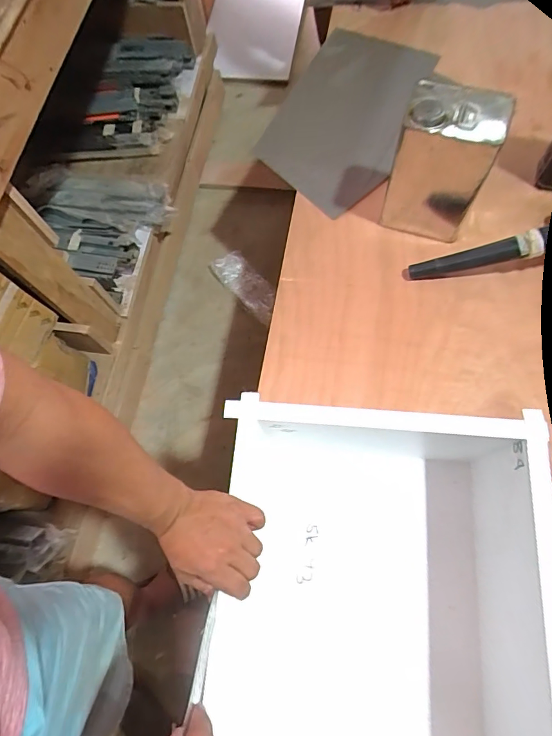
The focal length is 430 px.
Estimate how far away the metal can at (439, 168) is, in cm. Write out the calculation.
Edges: (467, 86), (425, 237)
Actual size ≈ 28.0 cm
Apparent size = √((467 - 425)² + (237 - 86)²) = 157 px
Distance = focal length × actual size / apparent size = 430 × 28.0 / 157 = 76.7 cm
